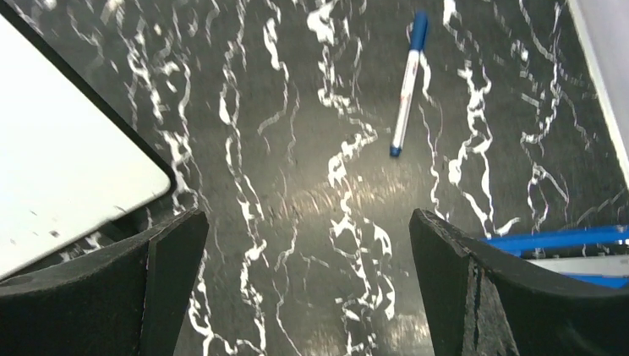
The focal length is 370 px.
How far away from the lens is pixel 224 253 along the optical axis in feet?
1.112

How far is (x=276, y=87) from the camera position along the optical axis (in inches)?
14.14

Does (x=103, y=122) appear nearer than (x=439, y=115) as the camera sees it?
Yes

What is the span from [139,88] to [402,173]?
0.908ft

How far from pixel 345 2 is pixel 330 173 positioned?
0.175 meters

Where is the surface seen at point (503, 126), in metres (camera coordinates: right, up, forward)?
(0.172, 0.047, 0.326)

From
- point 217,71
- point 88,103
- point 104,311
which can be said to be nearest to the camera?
point 104,311

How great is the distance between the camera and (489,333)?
79 millimetres

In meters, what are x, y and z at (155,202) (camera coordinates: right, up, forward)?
(-0.151, -0.023, 0.354)

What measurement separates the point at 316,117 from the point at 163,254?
25.7 cm

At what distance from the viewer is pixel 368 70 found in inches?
13.80

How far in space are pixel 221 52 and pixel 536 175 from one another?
32.2 centimetres

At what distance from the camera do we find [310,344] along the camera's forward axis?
12.47 inches

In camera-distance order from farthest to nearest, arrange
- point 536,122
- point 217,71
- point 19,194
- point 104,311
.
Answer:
point 217,71, point 536,122, point 19,194, point 104,311

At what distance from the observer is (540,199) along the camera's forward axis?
312 mm

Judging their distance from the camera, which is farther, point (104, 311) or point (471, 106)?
point (471, 106)

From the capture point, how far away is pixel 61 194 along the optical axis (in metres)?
0.295

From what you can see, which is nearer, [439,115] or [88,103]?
[88,103]

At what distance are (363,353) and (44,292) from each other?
0.289 m

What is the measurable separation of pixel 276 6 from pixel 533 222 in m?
0.321

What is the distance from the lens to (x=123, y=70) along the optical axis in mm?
383

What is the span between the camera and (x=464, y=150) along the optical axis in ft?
1.073

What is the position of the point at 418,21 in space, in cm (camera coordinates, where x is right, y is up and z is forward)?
(9.9, 14.9, 34.3)
